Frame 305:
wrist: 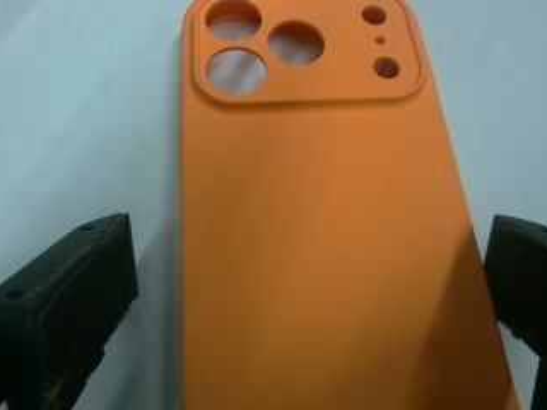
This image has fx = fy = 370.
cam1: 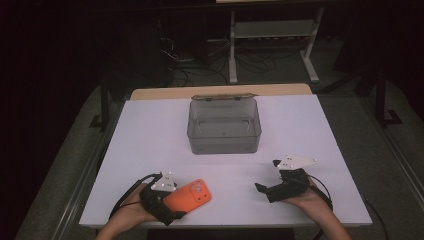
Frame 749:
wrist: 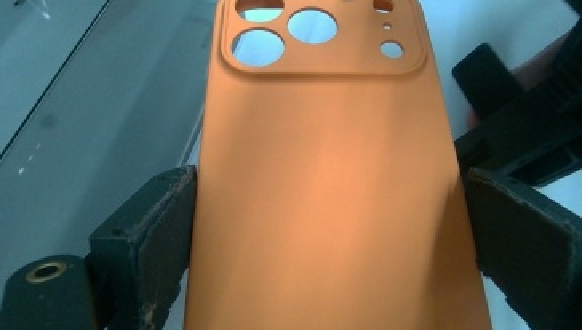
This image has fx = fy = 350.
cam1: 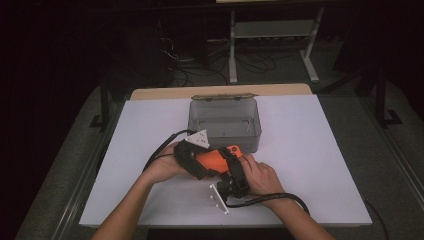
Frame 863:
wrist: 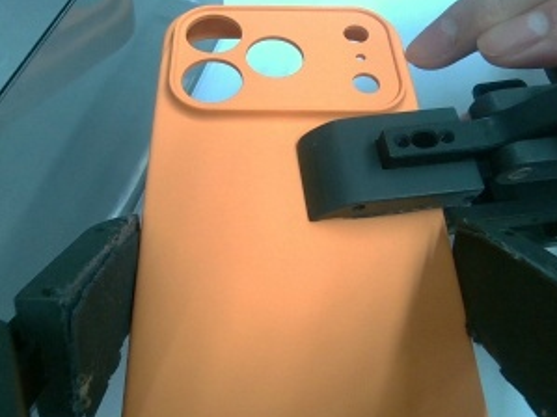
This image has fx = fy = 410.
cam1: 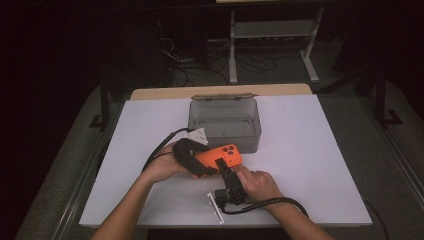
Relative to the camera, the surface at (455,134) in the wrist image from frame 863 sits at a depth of eighty-two millimetres.
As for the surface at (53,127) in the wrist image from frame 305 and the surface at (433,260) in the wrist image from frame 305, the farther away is the surface at (53,127) in the wrist image from frame 305.
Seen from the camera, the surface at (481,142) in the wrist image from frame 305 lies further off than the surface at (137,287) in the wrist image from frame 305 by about twenty-four millimetres.
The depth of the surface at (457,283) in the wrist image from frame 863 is eighty-seven millimetres.
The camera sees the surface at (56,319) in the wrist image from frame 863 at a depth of fifty-nine millimetres.
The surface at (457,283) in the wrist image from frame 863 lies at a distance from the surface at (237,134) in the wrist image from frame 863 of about fifty-nine millimetres.
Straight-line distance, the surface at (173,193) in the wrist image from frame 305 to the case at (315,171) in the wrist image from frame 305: forty-two millimetres.
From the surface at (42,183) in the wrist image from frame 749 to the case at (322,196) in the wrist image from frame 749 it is one hundred sixty-two millimetres.
